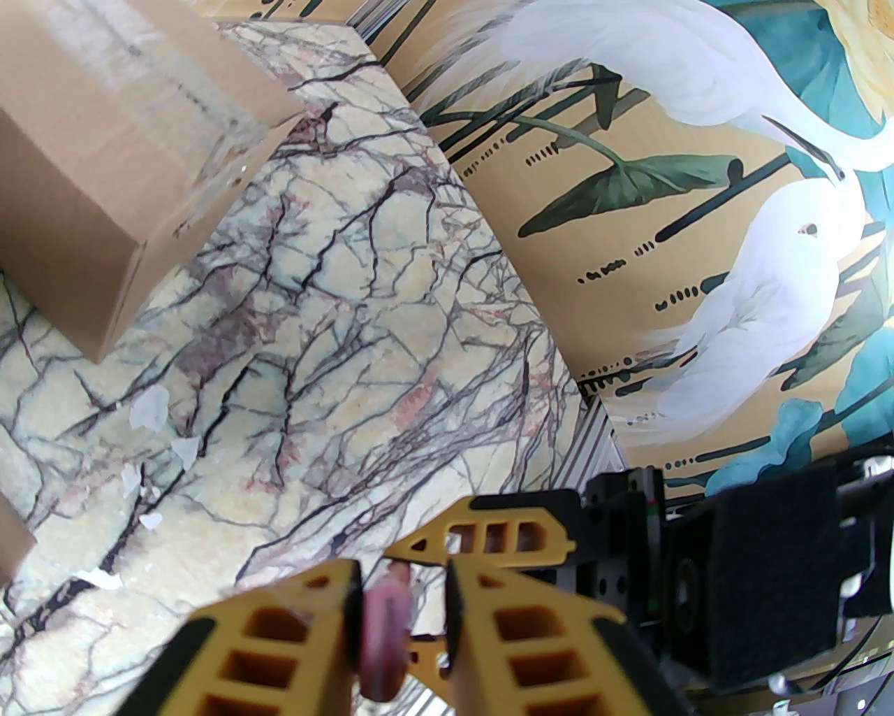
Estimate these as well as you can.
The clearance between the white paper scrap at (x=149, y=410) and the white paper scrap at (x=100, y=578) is 9.9 cm.
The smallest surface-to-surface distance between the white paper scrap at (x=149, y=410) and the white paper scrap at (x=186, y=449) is 1.2 cm.
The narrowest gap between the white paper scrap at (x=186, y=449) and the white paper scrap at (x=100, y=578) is 9.3 cm.
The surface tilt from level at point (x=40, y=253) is 88°.
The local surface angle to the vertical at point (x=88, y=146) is 80°.
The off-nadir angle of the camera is 50°.
